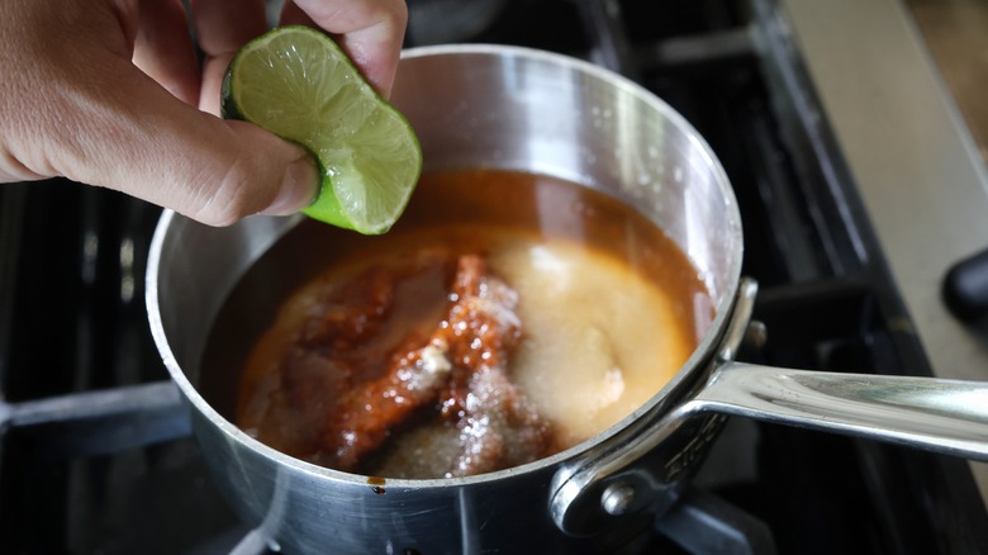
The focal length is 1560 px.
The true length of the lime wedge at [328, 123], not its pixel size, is 5.9 cm.
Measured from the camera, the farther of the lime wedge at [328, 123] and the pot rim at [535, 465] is the lime wedge.
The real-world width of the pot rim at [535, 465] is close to 13.7 cm.
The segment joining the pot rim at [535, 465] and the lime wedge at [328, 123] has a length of 11.4 cm.
